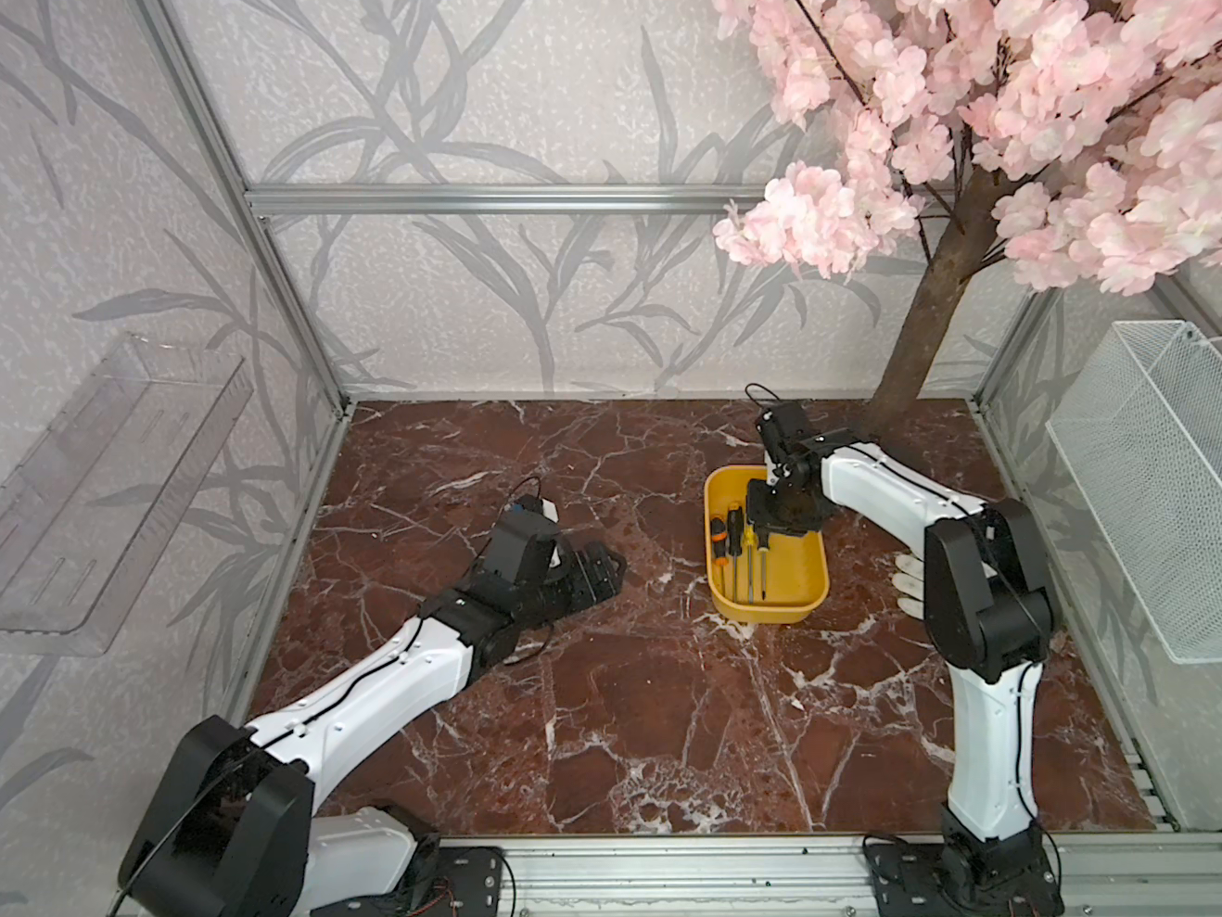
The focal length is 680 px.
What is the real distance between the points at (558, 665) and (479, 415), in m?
0.487
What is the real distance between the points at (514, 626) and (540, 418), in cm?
60.8
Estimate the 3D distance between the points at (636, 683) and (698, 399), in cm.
53.9
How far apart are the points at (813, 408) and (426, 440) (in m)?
0.685
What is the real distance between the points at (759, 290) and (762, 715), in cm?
64.8
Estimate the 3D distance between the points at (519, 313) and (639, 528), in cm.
41.2
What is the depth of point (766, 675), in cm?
90.7
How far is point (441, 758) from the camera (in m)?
0.838
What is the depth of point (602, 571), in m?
0.765
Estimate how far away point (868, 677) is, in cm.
90.5
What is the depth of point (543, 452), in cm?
114.9
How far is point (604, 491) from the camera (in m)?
1.101
